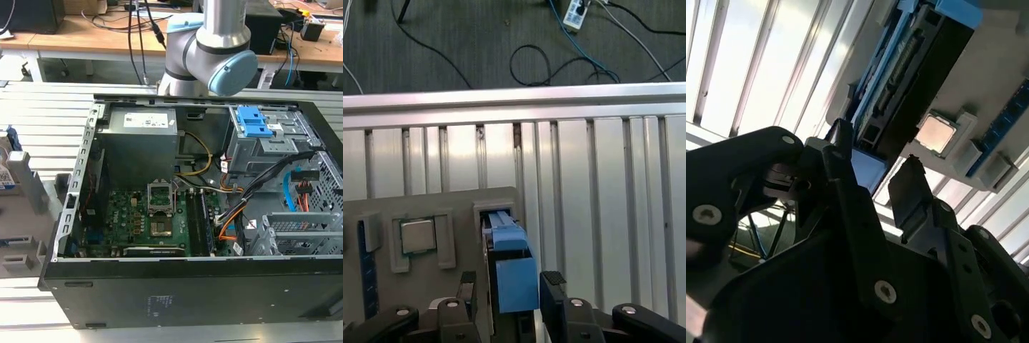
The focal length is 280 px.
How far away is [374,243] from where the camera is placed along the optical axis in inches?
10.49

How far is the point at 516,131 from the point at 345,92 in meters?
1.080

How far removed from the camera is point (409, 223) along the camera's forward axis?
0.274 m

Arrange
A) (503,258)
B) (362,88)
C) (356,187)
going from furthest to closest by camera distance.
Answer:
(362,88)
(356,187)
(503,258)

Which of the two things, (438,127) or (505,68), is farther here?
(505,68)

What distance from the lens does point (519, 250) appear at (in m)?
0.152

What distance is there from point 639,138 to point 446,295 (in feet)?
0.872

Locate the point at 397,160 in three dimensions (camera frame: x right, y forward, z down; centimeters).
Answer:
(-12.5, 29.4, -1.2)

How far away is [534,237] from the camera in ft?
1.003

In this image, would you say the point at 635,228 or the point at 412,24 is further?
the point at 412,24

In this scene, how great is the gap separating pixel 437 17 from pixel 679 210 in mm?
1164

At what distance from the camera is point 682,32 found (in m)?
1.256

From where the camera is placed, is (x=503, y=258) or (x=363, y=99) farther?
(x=363, y=99)

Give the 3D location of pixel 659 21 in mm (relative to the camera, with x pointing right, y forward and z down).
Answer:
(609, 1245, -632)

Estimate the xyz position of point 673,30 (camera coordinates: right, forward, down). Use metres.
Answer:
(0.670, 1.251, -0.597)

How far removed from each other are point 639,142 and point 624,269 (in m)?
0.140

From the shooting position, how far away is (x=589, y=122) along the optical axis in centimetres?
32.3

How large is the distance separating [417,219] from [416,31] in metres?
1.093

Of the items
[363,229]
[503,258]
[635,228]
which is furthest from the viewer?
[635,228]

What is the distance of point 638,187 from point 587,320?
24.9 cm

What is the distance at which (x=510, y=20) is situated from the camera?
3.824ft

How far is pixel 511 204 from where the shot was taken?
27.6 centimetres

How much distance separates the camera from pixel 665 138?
0.327 metres
